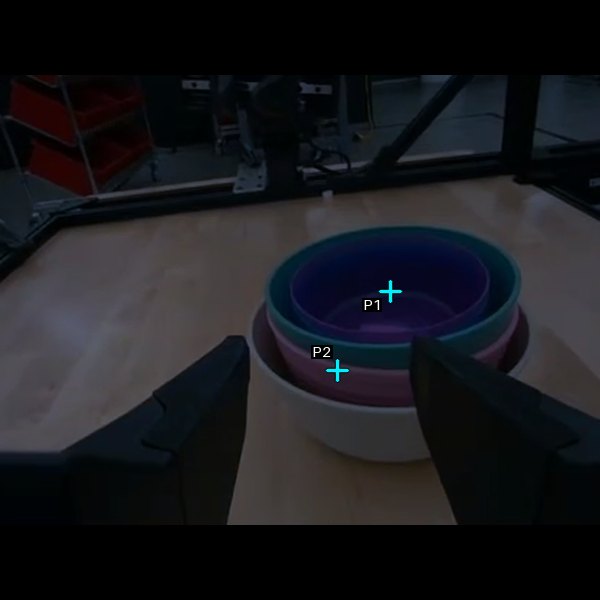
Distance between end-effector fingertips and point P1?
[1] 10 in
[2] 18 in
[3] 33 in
1
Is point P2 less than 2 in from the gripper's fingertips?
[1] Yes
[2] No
2
